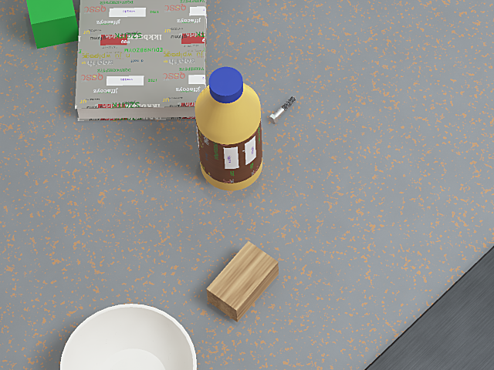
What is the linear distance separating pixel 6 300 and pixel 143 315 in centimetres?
13.6

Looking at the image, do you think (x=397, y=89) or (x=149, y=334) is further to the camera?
(x=397, y=89)

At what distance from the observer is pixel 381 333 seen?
152.9 cm

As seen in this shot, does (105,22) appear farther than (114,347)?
Yes

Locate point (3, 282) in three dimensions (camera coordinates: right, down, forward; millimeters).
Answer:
(-224, 90, 1563)

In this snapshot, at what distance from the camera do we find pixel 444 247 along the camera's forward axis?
156.8 cm

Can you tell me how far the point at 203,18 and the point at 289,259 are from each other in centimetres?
26.7

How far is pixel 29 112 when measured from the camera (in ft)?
5.41

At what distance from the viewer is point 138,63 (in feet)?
5.39

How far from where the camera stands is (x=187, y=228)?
1.58m

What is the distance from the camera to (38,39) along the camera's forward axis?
1671 mm

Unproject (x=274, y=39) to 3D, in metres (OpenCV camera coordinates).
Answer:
(0.027, -0.144, 1.682)

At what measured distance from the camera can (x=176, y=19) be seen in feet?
5.47

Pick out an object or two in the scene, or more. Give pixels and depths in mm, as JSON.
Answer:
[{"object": "bottle", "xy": [229, 131], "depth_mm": 1509}, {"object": "block", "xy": [52, 21], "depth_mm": 1650}]

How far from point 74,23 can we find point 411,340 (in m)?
0.46

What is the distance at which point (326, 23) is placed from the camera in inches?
66.51
